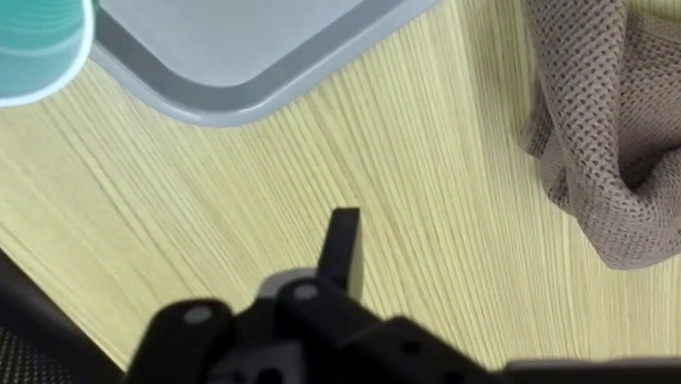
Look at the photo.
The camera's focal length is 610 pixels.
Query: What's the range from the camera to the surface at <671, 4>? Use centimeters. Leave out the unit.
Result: 34.3
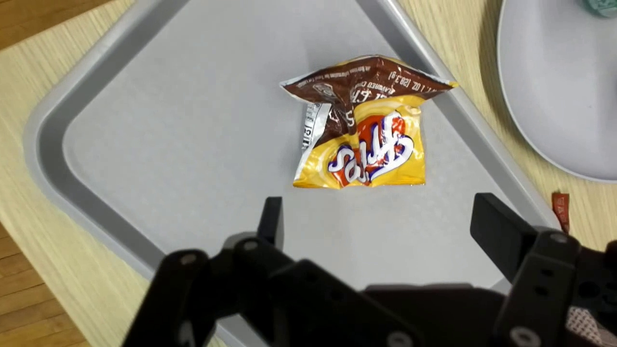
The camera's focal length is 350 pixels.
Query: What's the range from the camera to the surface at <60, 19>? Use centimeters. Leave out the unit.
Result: 26.4
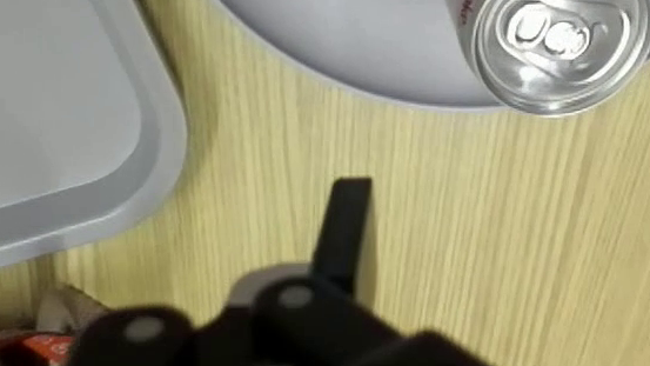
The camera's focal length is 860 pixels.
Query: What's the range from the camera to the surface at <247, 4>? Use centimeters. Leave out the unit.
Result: 33.1
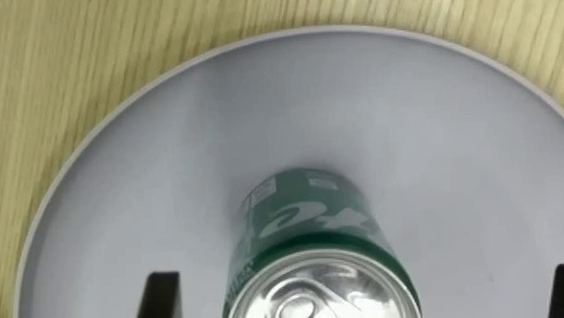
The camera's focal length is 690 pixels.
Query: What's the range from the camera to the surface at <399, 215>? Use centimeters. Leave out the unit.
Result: 29.1
